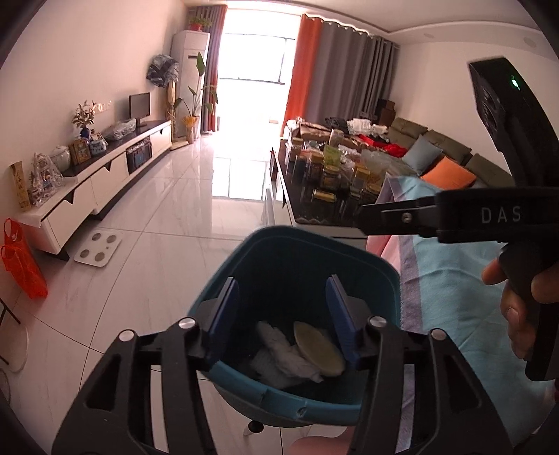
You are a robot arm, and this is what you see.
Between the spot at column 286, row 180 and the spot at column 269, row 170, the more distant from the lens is the spot at column 269, row 170.
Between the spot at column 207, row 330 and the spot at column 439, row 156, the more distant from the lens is the spot at column 439, row 156.
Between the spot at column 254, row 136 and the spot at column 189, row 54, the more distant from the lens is the spot at column 254, row 136.
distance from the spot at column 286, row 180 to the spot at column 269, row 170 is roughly 1.17 m
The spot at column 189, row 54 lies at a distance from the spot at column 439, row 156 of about 3.38 m.
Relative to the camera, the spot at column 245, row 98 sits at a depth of 3.16 m.
